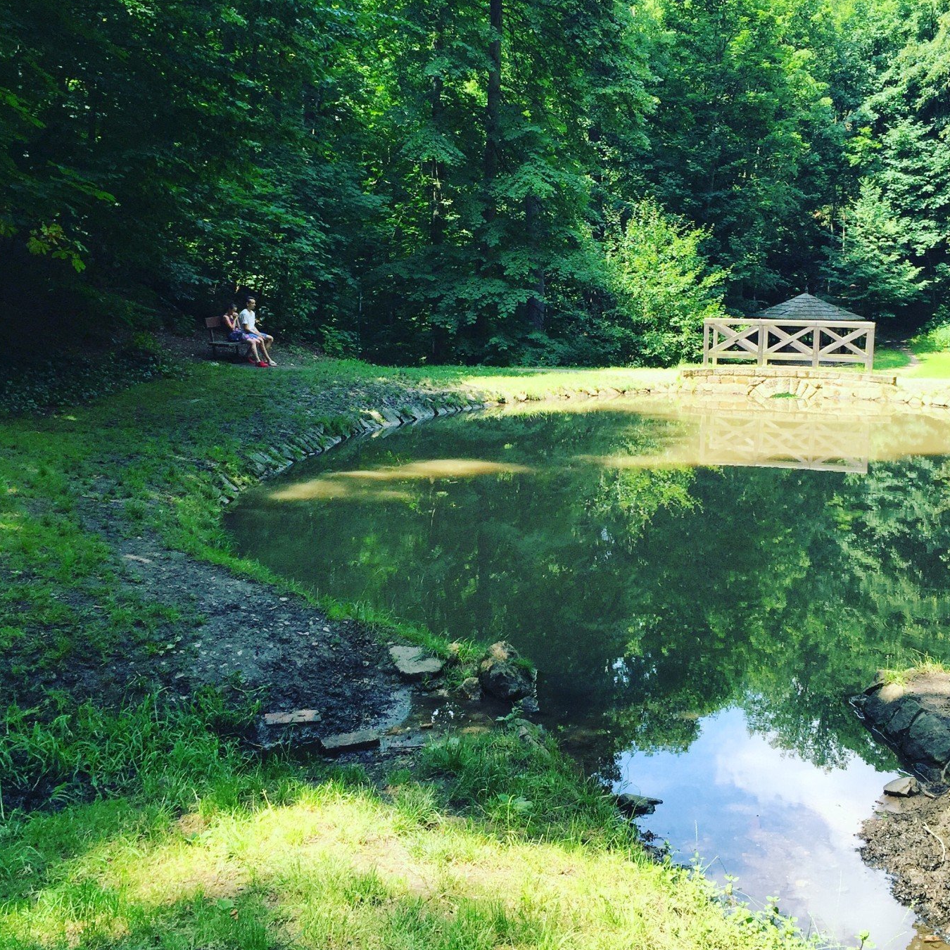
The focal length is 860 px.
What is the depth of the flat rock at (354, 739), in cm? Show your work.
Edge pixels: (321, 746), (380, 735)
Real size ≈ 30.0 cm
Size in pixels = sqrt((380 - 321)^2 + (746 - 735)^2) = 60 px
Depth = focal length * real size / size in pixels = 860 * 30.0 / 60 = 430.0 cm
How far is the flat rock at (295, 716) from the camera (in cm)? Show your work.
Edge pixels: (263, 719), (320, 714)
Real size ≈ 30.0 cm
Size in pixels = sqrt((320 - 263)^2 + (719 - 714)^2) = 57 px
Depth = focal length * real size / size in pixels = 860 * 30.0 / 57 = 452.6 cm
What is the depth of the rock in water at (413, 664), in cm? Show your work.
Edge pixels: (391, 659), (443, 663)
Real size ≈ 32.6 cm
Size in pixels = sqrt((443 - 391)^2 + (663 - 659)^2) = 52 px
Depth = focal length * real size / size in pixels = 860 * 32.6 / 52 = 539.2 cm
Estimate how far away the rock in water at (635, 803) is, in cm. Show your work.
Edge pixels: (614, 797), (662, 802)
Real size ≈ 23.5 cm
Size in pixels = sqrt((662 - 614)^2 + (802 - 797)^2) = 48 px
Depth = focal length * real size / size in pixels = 860 * 23.5 / 48 = 421.0 cm
